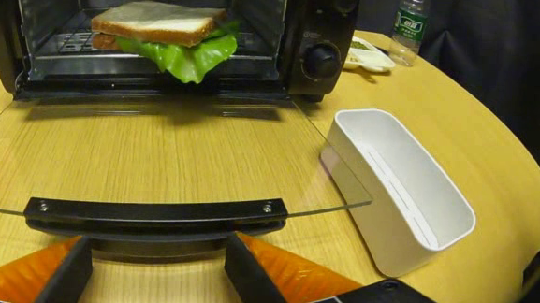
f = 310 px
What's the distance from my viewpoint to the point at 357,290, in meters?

0.093

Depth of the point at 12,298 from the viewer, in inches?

2.5

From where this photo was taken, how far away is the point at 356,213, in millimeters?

198

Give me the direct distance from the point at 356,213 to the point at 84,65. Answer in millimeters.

260

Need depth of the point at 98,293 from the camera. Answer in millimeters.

124

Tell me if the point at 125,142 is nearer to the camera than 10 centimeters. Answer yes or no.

No

